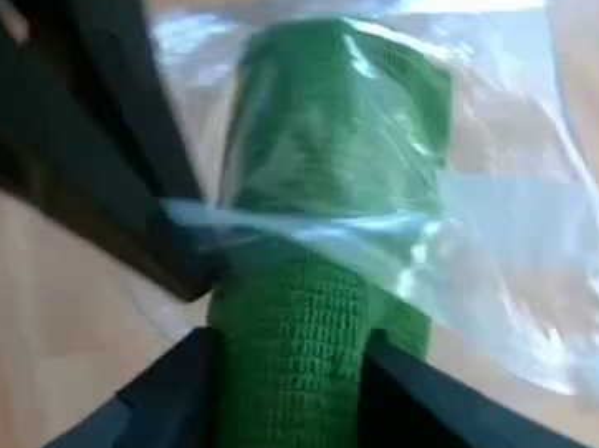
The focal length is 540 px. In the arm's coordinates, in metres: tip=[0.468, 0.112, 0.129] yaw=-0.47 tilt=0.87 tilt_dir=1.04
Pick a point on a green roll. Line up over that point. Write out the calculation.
Green roll: at (341, 109)
Where the gripper would land: (286, 348)
Offset right in the picture ≈ 0.008 m
Offset up in the picture ≈ 0.039 m
Picture right, in the arm's axes = (cos(yaw), sin(yaw)) = (cos(-0.47), sin(-0.47)) = (0.892, -0.453)
Picture up, in the arm's axes = (-sin(yaw), cos(yaw)) = (0.453, 0.892)
Move = offset right · picture right + offset up · picture up = 0.008 · (0.892, -0.453) + 0.039 · (0.453, 0.892) = (0.025, 0.031) m
Goal = tip + move = (0.468, 0.112) + (0.025, 0.031) = (0.493, 0.143) m
Distance to move = √(0.025² + 0.031²) = 0.040 m
Lined up to begin with (within 0.02 m)? 0.040 ≥ 0.02, so no
